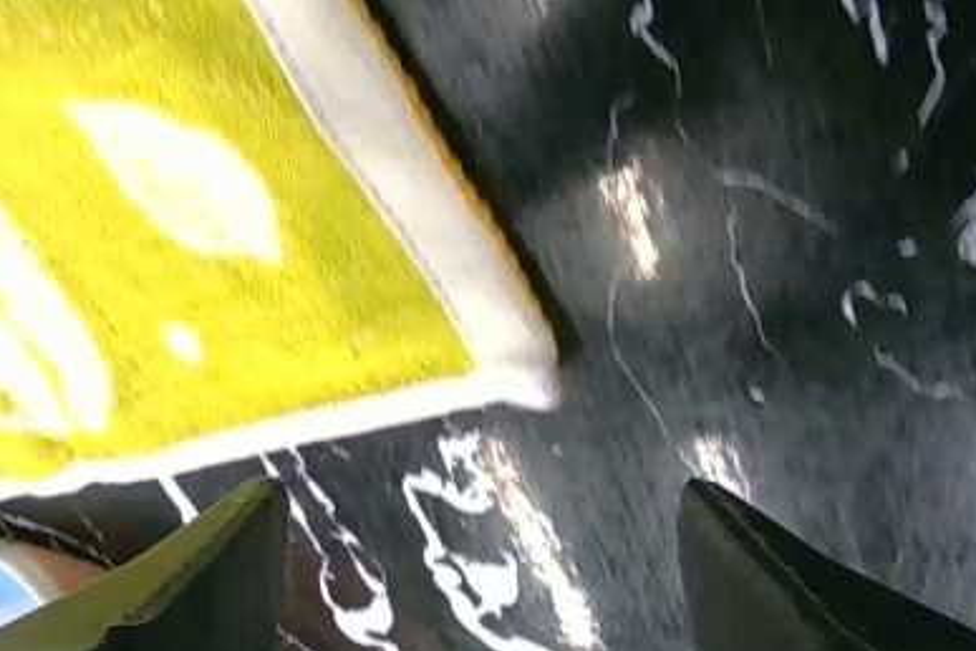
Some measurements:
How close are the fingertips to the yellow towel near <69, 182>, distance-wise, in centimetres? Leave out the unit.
9.4
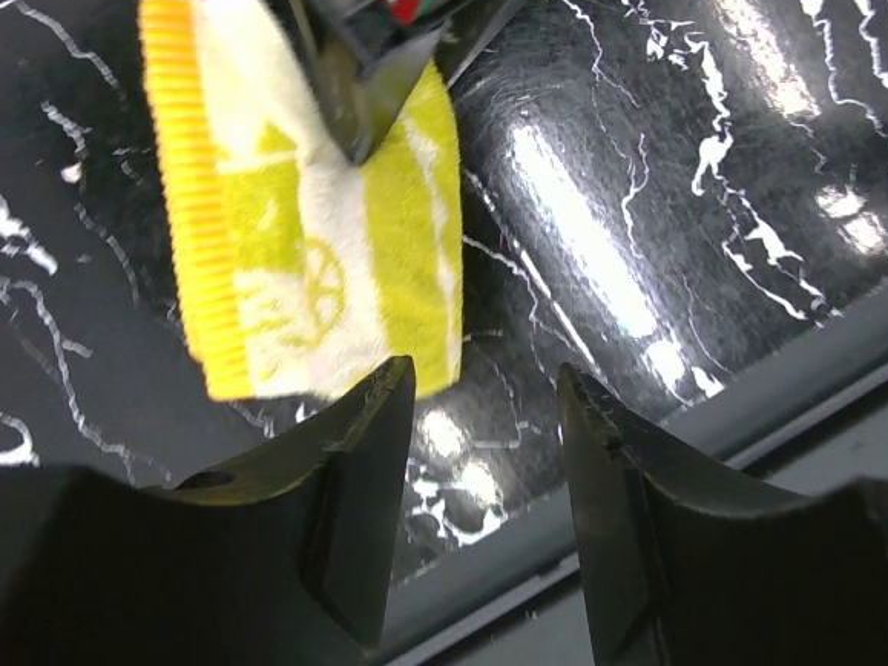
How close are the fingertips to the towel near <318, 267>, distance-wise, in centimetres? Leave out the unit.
7.8
